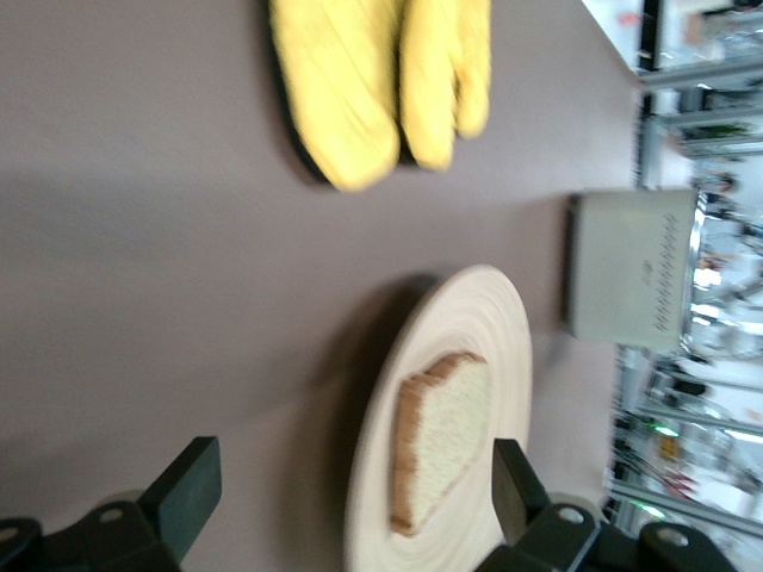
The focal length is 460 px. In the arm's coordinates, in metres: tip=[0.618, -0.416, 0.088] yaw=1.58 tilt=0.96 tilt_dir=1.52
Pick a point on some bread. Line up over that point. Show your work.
Bread: at (444, 404)
Going straight down, the gripper lands at: (200, 410)
Gap right in the picture ≈ 0.167 m
Gap up in the picture ≈ -0.044 m
Picture right, in the arm's axes = (cos(yaw), sin(yaw)) = (cos(1.58), sin(1.58)) = (-0.009, 1.000)
Picture up, in the arm's axes = (-sin(yaw), cos(yaw)) = (-1.000, -0.009)
Move = gap right × picture right + gap up × picture up = 0.167 × (-0.009, 1.000) + (-0.044) × (-1.000, -0.009) = (0.042, 0.167) m
Goal = tip + move = (0.618, -0.416) + (0.042, 0.167) = (0.660, -0.249) m
Distance to move = √(0.042² + 0.167²) = 0.172 m
Lined up before moving (within 0.02 m)? 0.172 ≥ 0.02, so no
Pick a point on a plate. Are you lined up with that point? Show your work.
Plate: at (472, 312)
Going straight down, the gripper lands at: (200, 410)
Gap right in the picture ≈ 0.236 m
Gap up in the picture ≈ 0.012 m
Picture right, in the arm's axes = (cos(yaw), sin(yaw)) = (cos(1.58), sin(1.58)) = (-0.009, 1.000)
Picture up, in the arm's axes = (-sin(yaw), cos(yaw)) = (-1.000, -0.009)
Move = gap right × picture right + gap up × picture up = 0.236 × (-0.009, 1.000) + 0.012 × (-1.000, -0.009) = (-0.014, 0.236) m
Goal = tip + move = (0.618, -0.416) + (-0.014, 0.236) = (0.604, -0.180) m
Distance to move = √((-0.014)² + 0.236²) = 0.236 m
Lined up (within 0.02 m)? 0.236 ≥ 0.02, so no
